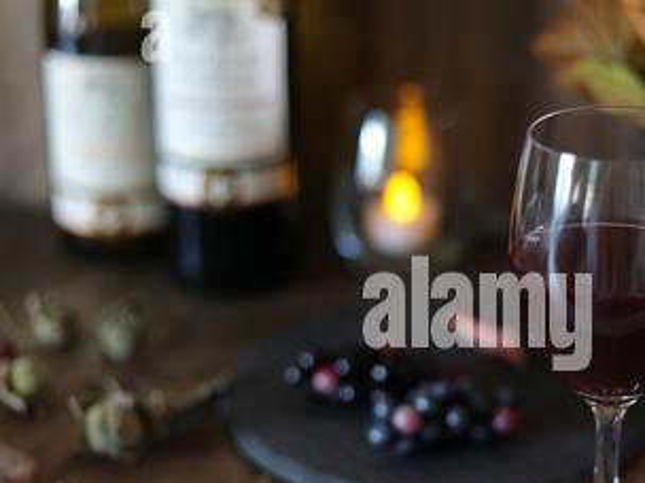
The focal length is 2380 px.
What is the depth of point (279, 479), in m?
1.048
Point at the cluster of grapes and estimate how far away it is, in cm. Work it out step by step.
Location: (410, 401)
Opposite edges: (287, 369), (518, 428)
Apparent span = √((518 − 287)² + (428 − 369)²) = 238 px
Physical span ≈ 10.7 cm
Depth = focal length × physical span ÷ apparent span = 2380 × 10.7 ÷ 238 = 107.0 cm
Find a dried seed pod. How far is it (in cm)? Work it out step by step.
Location: (115, 426)
Opposite edges: (100, 397), (132, 460)
Apparent span = √((132 − 100)² + (460 − 397)²) = 71 px
Physical span ≈ 3.2 cm
Depth = focal length × physical span ÷ apparent span = 2380 × 3.2 ÷ 71 = 107.3 cm
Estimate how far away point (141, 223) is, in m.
1.256
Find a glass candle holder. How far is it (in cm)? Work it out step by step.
Location: (393, 187)
Opposite edges: (391, 267), (399, 85)
Apparent span = √((399 − 391)² + (267 − 85)²) = 182 px
Physical span ≈ 9.9 cm
Depth = focal length × physical span ÷ apparent span = 2380 × 9.9 ÷ 182 = 129.5 cm
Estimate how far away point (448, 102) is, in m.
1.294
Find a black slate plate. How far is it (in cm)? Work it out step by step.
Location: (423, 477)
Opposite edges: (223, 414), (626, 460)
Apparent span = √((626 − 223)² + (460 − 414)²) = 406 px
Physical span ≈ 18.1 cm
Depth = focal length × physical span ÷ apparent span = 2380 × 18.1 ÷ 406 = 106.1 cm
